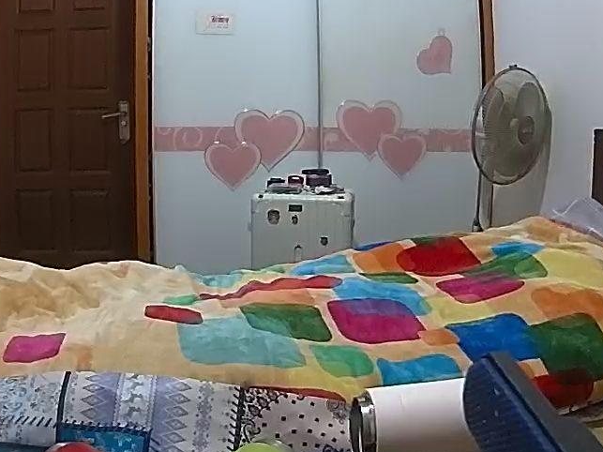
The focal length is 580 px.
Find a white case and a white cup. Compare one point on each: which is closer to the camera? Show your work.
White case: pixel (302, 226), depth ≈ 201.9 cm
White cup: pixel (414, 421), depth ≈ 45.2 cm
Compare the depths: 45.2 < 201.9
Closer to the camera: white cup
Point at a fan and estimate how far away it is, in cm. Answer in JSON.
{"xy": [510, 122], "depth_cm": 188.0}
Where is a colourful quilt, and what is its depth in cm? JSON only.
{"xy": [320, 320], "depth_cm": 96.7}
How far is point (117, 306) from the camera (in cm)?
96.6
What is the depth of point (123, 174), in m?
2.925
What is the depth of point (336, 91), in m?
2.372
